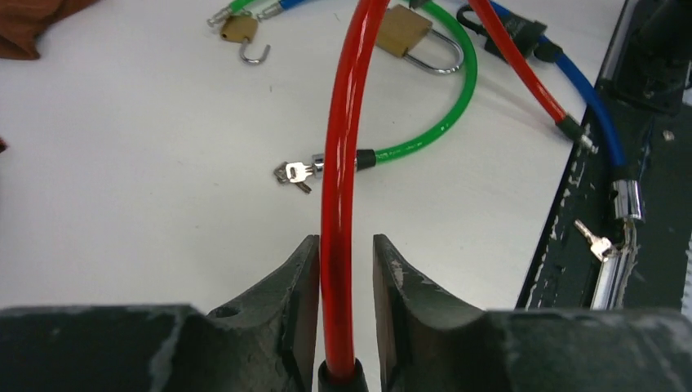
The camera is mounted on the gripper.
**Compute the depth of pixel <81, 56> in camera coordinates. In m, please.**
0.391

**Find the depth of pixel <663, 33>. In m, please.**
0.383

**Where along the depth axis is pixel <432, 333>, counting from the camera? In m, please.**
0.045

**Looking at this photo, is pixel <554, 353> or pixel <114, 214> farther from where the picture was taken?**
pixel <114, 214>

